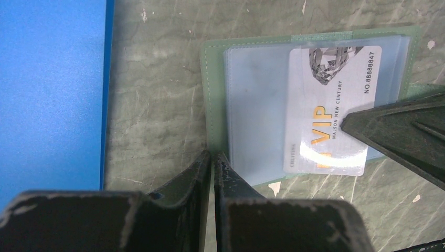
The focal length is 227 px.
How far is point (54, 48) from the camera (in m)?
0.107
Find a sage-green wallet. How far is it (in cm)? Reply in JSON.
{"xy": [215, 89], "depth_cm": 13.8}
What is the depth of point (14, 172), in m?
0.114
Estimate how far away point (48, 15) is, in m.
0.103
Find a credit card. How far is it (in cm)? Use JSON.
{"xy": [325, 104], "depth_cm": 14.5}
